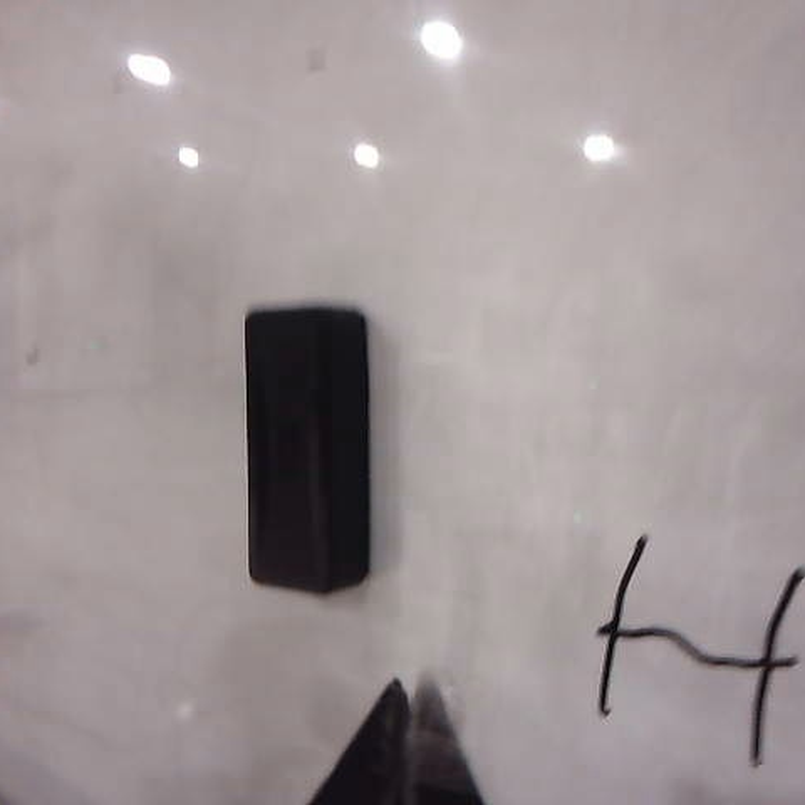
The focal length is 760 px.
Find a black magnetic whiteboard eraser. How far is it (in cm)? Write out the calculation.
Location: (307, 368)
Endpoints: (305, 309), (310, 591)
Span in pixels = sqrt((310 - 305)**2 + (591 - 309)**2) = 282 px
True span ~ 12.0 cm
Depth = focal length * true span / span in pixels = 760 * 12.0 / 282 = 32.3 cm
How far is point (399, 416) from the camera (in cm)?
33.9
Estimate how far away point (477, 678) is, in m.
0.329
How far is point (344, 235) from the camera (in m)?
0.343
